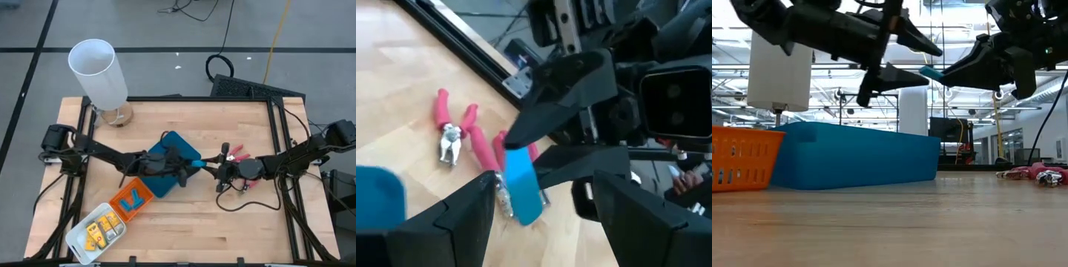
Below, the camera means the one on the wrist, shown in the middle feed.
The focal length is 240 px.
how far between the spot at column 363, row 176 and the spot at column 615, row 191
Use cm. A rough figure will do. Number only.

16

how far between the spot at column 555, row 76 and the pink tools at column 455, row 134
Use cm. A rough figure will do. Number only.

19

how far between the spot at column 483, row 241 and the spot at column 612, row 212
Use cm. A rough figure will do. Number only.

5

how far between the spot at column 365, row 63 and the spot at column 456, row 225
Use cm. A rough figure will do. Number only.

35

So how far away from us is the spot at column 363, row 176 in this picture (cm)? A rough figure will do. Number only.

16

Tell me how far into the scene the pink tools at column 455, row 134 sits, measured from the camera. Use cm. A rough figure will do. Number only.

31

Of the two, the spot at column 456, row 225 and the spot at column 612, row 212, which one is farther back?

spot at column 612, row 212

